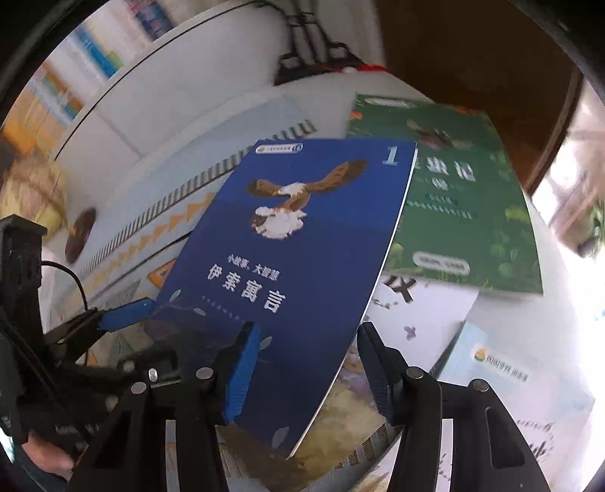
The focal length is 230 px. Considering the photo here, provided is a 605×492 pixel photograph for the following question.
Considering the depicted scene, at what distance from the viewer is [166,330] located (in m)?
0.162

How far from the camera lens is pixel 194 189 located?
233mm

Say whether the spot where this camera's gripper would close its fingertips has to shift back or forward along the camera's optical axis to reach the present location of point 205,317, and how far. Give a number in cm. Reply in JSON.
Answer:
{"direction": "forward", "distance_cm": 2.2}

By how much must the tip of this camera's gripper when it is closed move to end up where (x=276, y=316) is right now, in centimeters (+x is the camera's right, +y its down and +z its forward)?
(-1.8, -0.8, 0.4)

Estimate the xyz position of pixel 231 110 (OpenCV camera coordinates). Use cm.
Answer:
(-12.0, -25.4, 30.0)

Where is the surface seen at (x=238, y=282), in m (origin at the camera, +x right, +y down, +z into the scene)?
(-0.045, 0.010, 0.152)

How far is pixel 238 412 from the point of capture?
0.234ft

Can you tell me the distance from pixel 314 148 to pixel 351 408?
0.198m

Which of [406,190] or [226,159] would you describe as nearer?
[406,190]

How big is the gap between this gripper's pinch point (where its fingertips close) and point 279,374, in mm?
29

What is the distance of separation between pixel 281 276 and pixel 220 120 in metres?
0.301

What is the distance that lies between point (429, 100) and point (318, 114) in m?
0.141

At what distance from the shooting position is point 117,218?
284mm

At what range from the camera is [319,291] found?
13.0cm

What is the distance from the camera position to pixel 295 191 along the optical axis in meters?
0.168

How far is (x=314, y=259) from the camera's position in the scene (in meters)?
0.139

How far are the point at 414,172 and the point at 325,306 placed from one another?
4.91 inches

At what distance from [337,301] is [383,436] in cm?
8.7

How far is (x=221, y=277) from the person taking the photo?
0.160 metres

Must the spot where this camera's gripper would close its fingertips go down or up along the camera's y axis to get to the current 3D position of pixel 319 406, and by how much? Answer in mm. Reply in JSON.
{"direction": "down", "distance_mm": 35}

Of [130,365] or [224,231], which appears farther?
[224,231]

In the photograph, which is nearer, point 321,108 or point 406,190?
point 406,190

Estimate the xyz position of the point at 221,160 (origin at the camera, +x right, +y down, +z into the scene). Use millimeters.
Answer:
(-98, -125, 239)

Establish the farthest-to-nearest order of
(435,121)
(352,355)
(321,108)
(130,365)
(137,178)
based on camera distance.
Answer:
(137,178)
(321,108)
(435,121)
(352,355)
(130,365)

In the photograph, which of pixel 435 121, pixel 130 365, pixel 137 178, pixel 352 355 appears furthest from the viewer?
pixel 137 178

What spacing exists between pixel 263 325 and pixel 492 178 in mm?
210

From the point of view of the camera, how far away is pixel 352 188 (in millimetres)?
151
